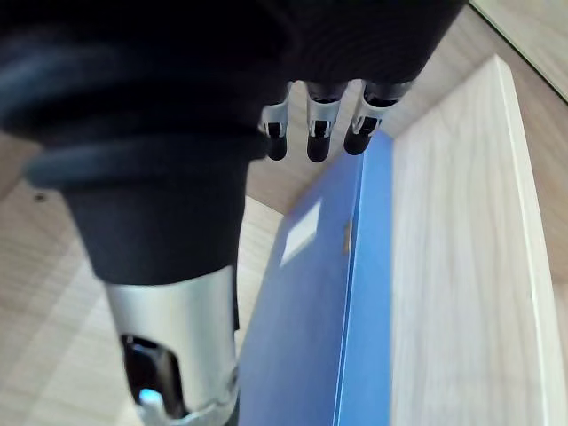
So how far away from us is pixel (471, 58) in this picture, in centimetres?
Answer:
25.1 centimetres
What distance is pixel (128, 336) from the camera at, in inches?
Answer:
2.7 inches
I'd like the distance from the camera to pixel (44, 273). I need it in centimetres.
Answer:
36.3 centimetres
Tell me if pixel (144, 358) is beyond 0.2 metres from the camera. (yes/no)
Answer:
no
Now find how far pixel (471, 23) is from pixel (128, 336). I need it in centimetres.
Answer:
33.5 centimetres
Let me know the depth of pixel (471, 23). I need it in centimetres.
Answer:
22.9 centimetres
